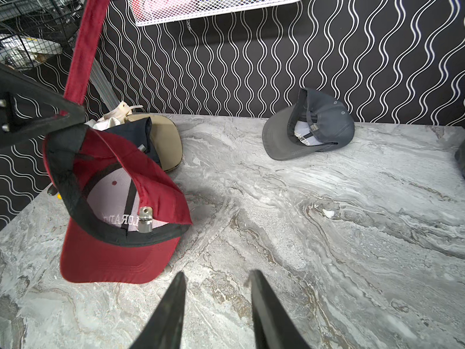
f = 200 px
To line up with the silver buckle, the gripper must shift left.
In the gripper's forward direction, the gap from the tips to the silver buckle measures 0.174m.
